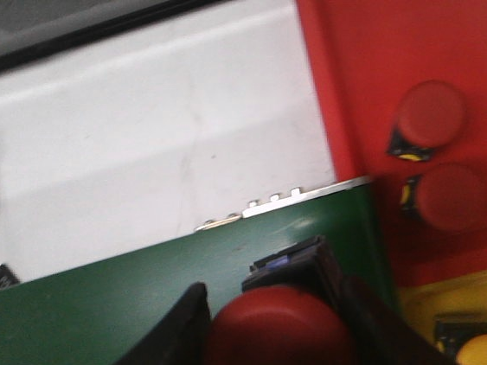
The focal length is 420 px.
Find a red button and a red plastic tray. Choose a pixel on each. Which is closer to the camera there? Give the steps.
Red button: pixel (279, 350), depth: about 9.0 cm
Red plastic tray: pixel (372, 48), depth: about 32.6 cm
Comparison: 9.0 < 32.6
Closer to the camera: red button
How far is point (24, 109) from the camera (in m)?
0.37
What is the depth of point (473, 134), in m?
0.31
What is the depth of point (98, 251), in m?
0.35
